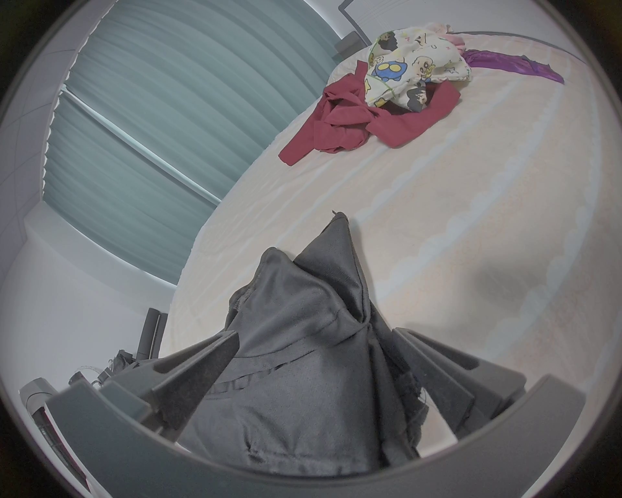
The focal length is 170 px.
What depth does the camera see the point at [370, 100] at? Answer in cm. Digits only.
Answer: 17.8
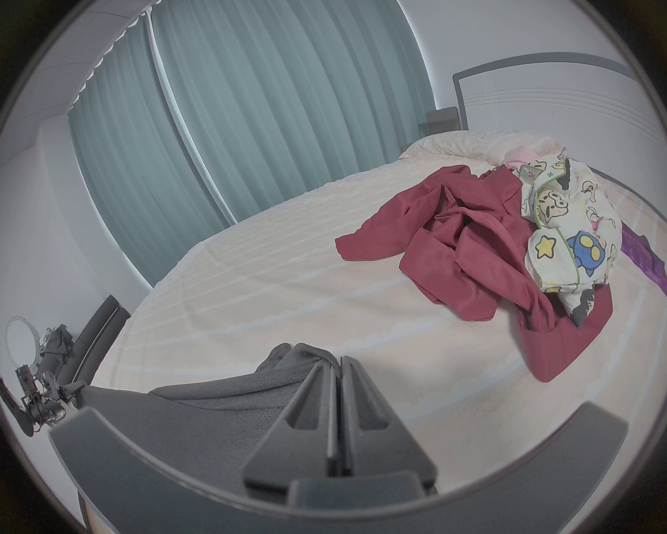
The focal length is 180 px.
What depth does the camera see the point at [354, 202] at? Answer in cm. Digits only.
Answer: 54.5
